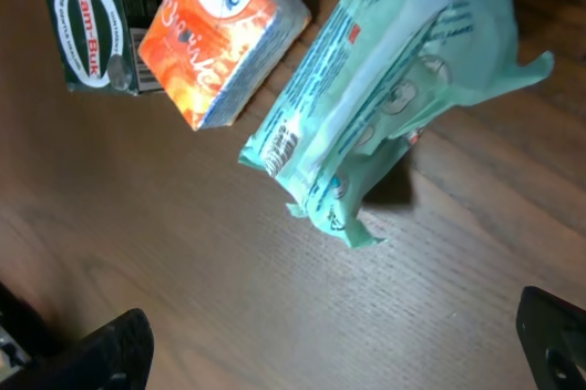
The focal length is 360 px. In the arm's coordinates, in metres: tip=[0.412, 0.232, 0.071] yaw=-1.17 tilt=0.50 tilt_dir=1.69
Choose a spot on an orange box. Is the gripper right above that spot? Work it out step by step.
Orange box: pixel (216, 55)
Spot straight below the gripper: (406, 228)
Gap right in the picture ~ -0.074 m
Gap up in the picture ~ 0.073 m
Picture right, in the arm's axes = (cos(yaw), sin(yaw)) = (cos(-1.17), sin(-1.17)) = (0.390, -0.921)
Picture up, in the arm's axes = (-sin(yaw), cos(yaw)) = (0.921, 0.390)
Move = gap right * picture right + gap up * picture up = -0.074 * (0.390, -0.921) + 0.073 * (0.921, 0.390) = (0.038, 0.097) m
Target = tip + move = (0.412, 0.232) + (0.038, 0.097) = (0.450, 0.329) m
Distance to move = sqrt(0.038**2 + 0.097**2) = 0.104 m
Lined up (within 0.02 m)? 0.104 >= 0.02, so no
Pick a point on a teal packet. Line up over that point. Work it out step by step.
Teal packet: pixel (392, 100)
Spot straight below the gripper: (406, 228)
Gap right in the picture ~ 0.002 m
Gap up in the picture ~ 0.057 m
Picture right, in the arm's axes = (cos(yaw), sin(yaw)) = (cos(-1.17), sin(-1.17)) = (0.390, -0.921)
Picture up, in the arm's axes = (-sin(yaw), cos(yaw)) = (0.921, 0.390)
Move = gap right * picture right + gap up * picture up = 0.002 * (0.390, -0.921) + 0.057 * (0.921, 0.390) = (0.053, 0.020) m
Target = tip + move = (0.412, 0.232) + (0.053, 0.020) = (0.465, 0.252) m
Distance to move = sqrt(0.053**2 + 0.020**2) = 0.057 m
Lined up to begin with (within 0.02 m)? 0.057 >= 0.02, so no
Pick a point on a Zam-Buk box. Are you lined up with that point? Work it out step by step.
Zam-Buk box: pixel (93, 44)
Spot straight below the gripper: (406, 228)
Gap right in the picture ~ -0.165 m
Gap up in the picture ~ 0.083 m
Picture right, in the arm's axes = (cos(yaw), sin(yaw)) = (cos(-1.17), sin(-1.17)) = (0.390, -0.921)
Picture up, in the arm's axes = (-sin(yaw), cos(yaw)) = (0.921, 0.390)
Move = gap right * picture right + gap up * picture up = -0.165 * (0.390, -0.921) + 0.083 * (0.921, 0.390) = (0.012, 0.184) m
Target = tip + move = (0.412, 0.232) + (0.012, 0.184) = (0.424, 0.416) m
Distance to move = sqrt(0.012**2 + 0.184**2) = 0.184 m
Lined up (within 0.02 m)? 0.184 >= 0.02, so no
